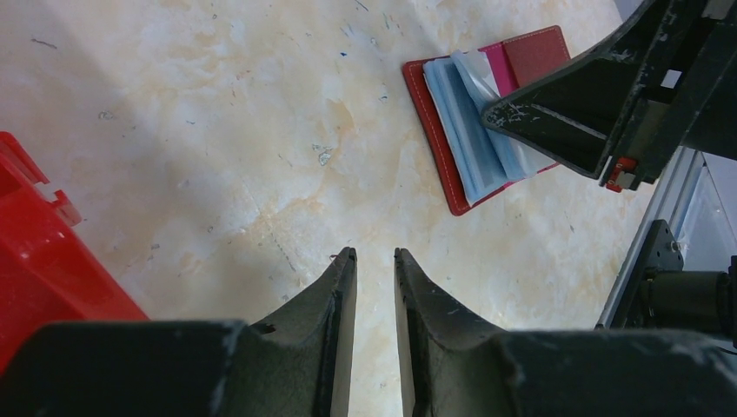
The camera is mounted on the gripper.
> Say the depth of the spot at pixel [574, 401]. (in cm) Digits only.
3.0
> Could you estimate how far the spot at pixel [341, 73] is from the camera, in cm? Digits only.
21.2
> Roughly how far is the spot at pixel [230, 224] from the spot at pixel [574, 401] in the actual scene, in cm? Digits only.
16.1
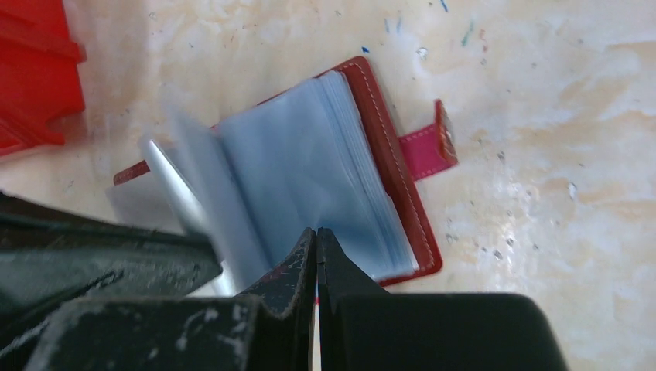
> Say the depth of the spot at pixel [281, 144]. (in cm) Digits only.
16.2
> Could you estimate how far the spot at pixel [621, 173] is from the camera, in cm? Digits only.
13.1
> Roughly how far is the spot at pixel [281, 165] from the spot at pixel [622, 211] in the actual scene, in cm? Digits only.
14.4
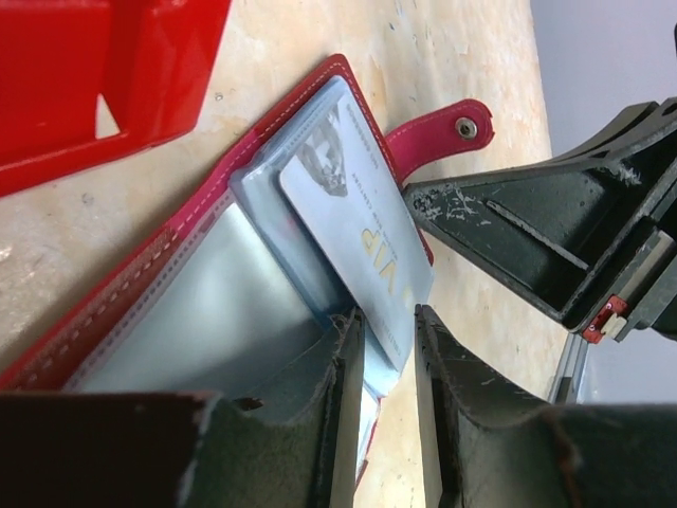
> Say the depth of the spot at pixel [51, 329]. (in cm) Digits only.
8.8
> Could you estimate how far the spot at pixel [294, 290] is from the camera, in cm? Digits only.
13.7
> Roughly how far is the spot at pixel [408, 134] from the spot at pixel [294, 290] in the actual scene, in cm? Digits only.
8.5
